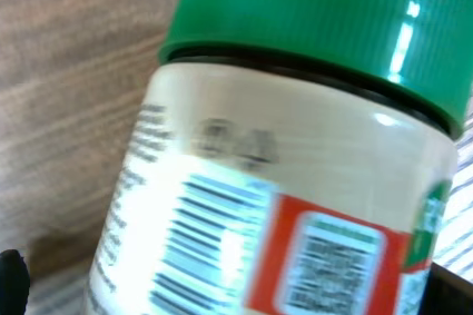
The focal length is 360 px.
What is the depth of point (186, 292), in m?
0.061
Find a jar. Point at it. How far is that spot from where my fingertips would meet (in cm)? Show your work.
Where the fingertips would meet: at (205, 269), depth ≈ 9.5 cm
Jar: at (283, 185), depth ≈ 5.8 cm
Ahead = object depth - fingertip depth = 5.8 - 9.5 = -3.7 cm
Right of the fingertips ≈ 1.3 cm
Down from the fingertips ≈ -2.7 cm
Total distance = √(ahead² + right² + down²) = √((-3.7)² + 1.3² + (-2.7)²) = 4.8 cm
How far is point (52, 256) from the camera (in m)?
0.104
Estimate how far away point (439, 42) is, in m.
0.063
